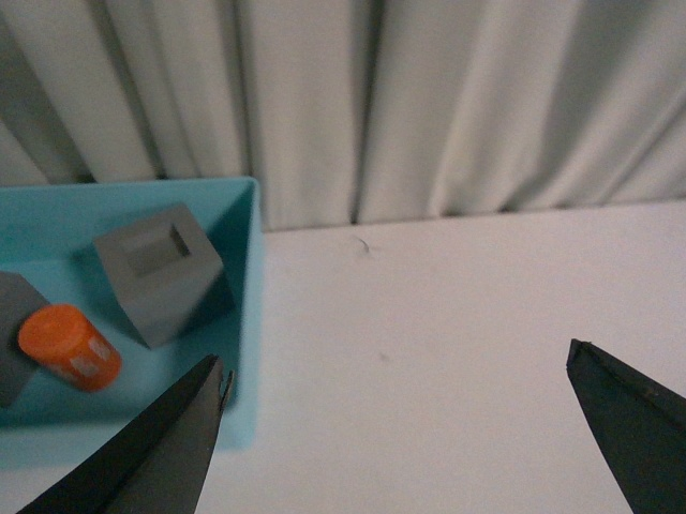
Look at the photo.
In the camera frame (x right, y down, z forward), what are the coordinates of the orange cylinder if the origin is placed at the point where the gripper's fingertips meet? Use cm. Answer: (-22.8, 3.5, 22.5)
